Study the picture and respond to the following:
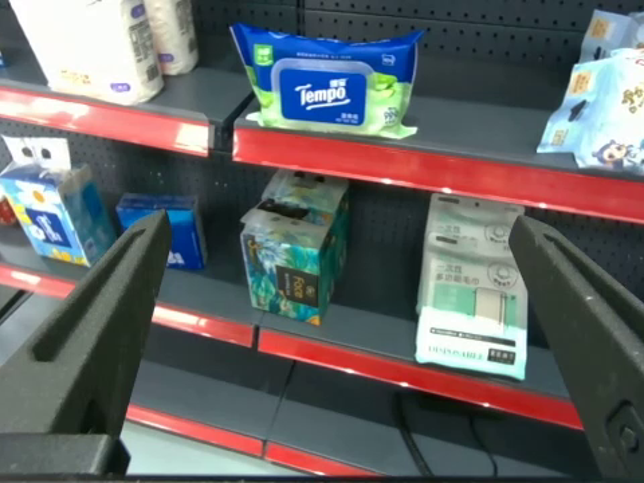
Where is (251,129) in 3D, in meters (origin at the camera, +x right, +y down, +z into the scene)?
(-0.083, -0.132, 0.521)

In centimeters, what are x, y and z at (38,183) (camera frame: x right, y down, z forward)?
(-48.2, -9.9, 74.1)

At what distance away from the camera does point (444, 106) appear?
0.576m

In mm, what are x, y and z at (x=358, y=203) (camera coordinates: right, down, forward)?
(76, -77, 908)

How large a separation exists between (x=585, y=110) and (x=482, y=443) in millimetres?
798

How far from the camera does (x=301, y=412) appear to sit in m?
1.015

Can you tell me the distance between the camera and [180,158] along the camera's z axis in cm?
92.9

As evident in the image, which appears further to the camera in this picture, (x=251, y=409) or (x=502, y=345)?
(x=251, y=409)

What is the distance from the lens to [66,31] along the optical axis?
1.655 feet

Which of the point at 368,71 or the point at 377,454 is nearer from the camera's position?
the point at 368,71

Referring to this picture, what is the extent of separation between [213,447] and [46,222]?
618 millimetres

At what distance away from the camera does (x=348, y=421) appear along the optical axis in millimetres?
1009

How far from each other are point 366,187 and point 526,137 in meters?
0.392

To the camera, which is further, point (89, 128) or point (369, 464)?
point (369, 464)

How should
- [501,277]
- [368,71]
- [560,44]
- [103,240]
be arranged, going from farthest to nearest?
[103,240] → [501,277] → [560,44] → [368,71]

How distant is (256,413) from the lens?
1.001 m

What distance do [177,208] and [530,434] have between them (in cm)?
91.3

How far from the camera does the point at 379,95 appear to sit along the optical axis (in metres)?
0.478

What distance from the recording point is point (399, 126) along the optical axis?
1.663 ft

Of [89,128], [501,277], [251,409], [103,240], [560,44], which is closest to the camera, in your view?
[89,128]

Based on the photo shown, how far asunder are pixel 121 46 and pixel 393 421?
2.983 feet

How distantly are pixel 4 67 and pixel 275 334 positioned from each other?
1.860 feet

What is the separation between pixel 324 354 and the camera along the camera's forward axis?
2.466 ft
